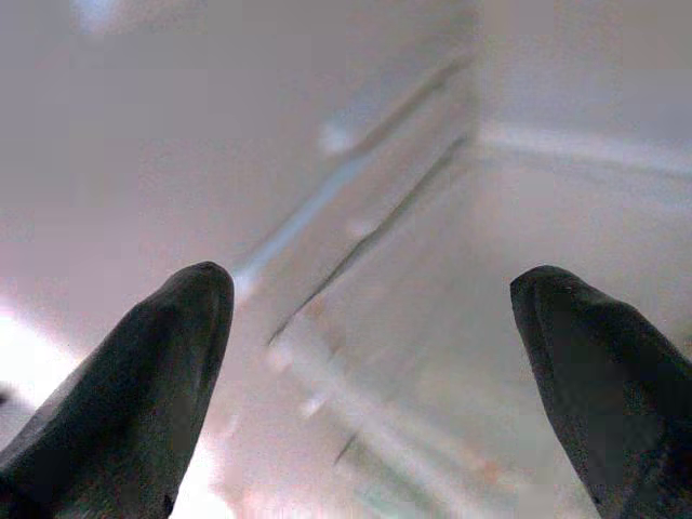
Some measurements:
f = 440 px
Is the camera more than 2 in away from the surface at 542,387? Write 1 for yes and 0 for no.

1

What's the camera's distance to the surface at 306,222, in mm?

Around 246 mm.

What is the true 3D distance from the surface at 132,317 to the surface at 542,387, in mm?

Around 80 mm, point to point.

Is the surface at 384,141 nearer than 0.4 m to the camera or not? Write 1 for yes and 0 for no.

1

